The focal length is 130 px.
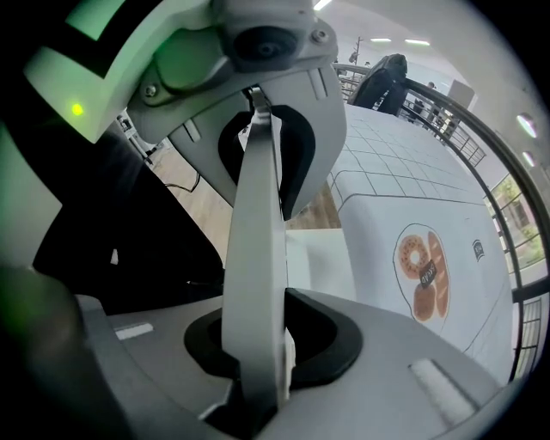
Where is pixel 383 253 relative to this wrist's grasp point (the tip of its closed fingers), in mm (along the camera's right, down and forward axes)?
(137, -17, 20)

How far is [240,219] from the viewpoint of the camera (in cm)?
6.2

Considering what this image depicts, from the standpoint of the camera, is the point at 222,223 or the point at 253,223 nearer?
the point at 253,223

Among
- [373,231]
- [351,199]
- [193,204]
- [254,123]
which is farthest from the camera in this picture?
[193,204]

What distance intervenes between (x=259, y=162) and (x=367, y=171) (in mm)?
209

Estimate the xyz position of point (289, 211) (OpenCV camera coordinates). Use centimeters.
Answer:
(1.2, -0.9, 10.9)

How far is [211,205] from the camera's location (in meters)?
1.10

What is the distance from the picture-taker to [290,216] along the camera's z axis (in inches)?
4.50

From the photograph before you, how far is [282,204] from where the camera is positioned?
0.10 meters

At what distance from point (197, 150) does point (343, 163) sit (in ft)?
0.73

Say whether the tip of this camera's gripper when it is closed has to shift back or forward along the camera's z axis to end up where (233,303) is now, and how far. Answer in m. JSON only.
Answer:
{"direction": "back", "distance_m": 0.061}

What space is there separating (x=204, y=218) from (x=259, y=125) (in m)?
1.10

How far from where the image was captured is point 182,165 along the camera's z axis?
1445 mm

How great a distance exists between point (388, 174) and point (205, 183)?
1443mm

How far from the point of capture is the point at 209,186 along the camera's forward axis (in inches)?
47.65

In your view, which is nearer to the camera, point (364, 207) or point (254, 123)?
point (254, 123)

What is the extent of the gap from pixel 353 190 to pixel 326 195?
3.209 ft

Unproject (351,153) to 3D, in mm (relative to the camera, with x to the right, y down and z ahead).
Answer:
(151, -137, 217)

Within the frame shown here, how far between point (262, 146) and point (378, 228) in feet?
0.54

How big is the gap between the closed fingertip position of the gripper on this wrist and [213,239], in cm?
96.2

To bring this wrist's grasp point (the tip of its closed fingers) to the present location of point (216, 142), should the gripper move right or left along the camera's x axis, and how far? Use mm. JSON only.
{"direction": "left", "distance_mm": 26}

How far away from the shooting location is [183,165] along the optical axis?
1444 mm

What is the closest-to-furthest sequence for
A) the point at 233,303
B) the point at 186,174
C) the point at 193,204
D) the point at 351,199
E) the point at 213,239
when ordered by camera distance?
the point at 233,303, the point at 351,199, the point at 213,239, the point at 193,204, the point at 186,174

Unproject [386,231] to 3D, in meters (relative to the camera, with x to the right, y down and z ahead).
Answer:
(0.144, 0.012, 0.139)

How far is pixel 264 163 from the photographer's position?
0.08 m

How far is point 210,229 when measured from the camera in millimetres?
984

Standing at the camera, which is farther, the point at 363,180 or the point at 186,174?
the point at 186,174
